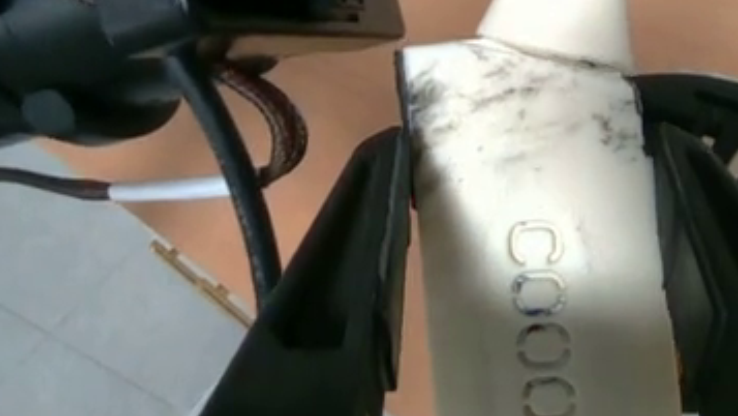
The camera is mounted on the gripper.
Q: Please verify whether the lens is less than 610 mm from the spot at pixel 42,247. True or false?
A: false
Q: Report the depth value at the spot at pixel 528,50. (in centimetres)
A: 12.1 cm
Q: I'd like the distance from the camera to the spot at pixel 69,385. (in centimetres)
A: 117.6 cm
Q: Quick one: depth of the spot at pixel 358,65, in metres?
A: 0.657 m
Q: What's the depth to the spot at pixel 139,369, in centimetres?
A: 125.6 cm
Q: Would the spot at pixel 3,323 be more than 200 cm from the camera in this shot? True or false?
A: false
